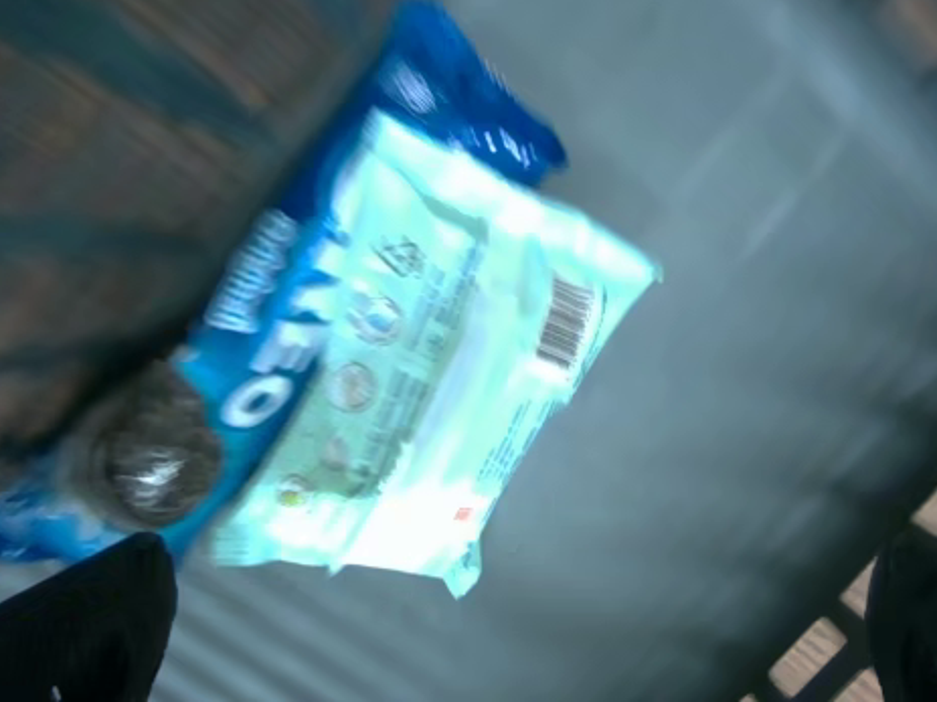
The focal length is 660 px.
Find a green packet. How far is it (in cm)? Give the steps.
Pixel: (488, 294)
Opposite edges: (325, 565), (518, 186)
Apparent size = √((518 - 325)² + (565 - 186)²) = 425 px
Physical size ≈ 12.6 cm
Distance from the camera = focal length · physical size / apparent size = 660 · 12.6 / 425 = 19.6 cm
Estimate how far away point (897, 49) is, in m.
0.190
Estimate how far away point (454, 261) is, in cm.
19.2
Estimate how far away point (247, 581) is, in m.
0.227
